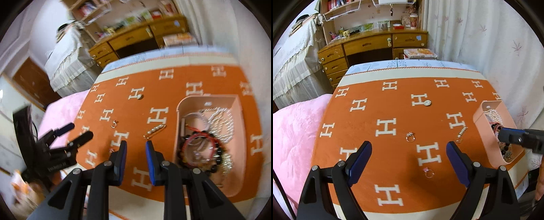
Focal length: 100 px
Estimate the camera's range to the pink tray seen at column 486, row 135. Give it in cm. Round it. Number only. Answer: 19
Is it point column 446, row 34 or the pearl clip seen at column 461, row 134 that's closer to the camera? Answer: pearl clip seen at column 461, row 134
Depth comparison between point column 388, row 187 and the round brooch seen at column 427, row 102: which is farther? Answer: round brooch seen at column 427, row 102
